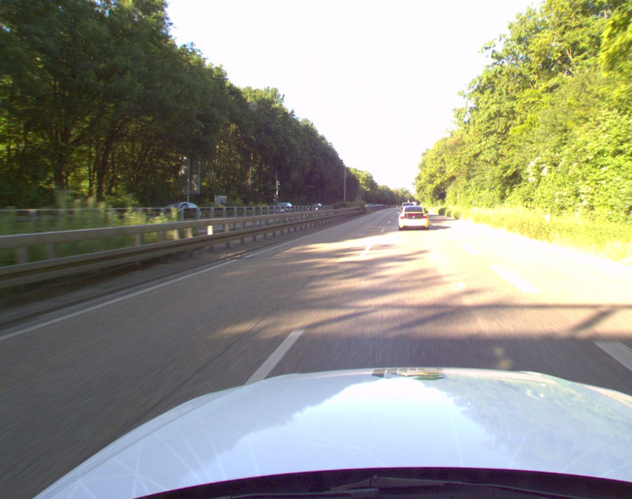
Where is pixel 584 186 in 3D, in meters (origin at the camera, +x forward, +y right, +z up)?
(17.68, 12.15, 2.73)

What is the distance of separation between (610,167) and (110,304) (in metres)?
17.4

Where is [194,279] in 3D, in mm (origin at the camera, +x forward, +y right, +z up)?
(10243, -2486, -573)

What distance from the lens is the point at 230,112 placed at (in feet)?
183

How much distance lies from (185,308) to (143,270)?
4.00 m

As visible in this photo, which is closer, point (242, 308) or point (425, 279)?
point (242, 308)

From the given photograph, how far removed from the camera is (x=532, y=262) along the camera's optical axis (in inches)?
411

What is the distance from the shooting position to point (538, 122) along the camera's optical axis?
92.6 feet

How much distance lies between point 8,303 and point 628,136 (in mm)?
18394

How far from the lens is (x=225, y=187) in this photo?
69.6 m

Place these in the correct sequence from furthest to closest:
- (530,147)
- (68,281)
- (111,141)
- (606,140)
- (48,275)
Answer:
(111,141)
(530,147)
(606,140)
(68,281)
(48,275)

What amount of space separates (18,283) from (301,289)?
409 centimetres

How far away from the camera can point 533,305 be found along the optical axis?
613 centimetres

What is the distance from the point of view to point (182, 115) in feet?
118

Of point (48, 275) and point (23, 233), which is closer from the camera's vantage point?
point (48, 275)

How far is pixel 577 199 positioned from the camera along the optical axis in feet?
59.8

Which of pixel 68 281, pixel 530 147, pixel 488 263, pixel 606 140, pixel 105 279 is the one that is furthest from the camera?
pixel 530 147

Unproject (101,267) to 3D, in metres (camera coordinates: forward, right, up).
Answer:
(9.17, -3.84, -0.27)

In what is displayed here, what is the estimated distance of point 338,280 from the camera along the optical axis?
915 cm

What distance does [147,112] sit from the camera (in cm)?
3610

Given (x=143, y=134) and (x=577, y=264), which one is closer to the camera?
(x=577, y=264)

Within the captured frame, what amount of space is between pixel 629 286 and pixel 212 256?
10949mm

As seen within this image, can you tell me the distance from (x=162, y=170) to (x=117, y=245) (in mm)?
36912
